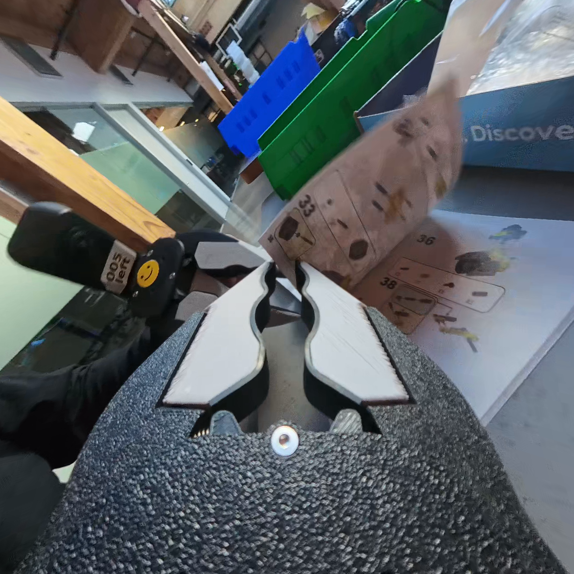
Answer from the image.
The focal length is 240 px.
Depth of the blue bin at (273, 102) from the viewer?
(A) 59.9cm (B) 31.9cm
A
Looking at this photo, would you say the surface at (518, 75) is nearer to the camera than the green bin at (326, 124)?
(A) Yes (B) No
A
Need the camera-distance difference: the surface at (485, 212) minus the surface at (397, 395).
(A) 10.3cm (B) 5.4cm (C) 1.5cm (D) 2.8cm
A
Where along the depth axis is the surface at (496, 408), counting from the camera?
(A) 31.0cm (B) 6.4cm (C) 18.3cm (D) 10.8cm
D
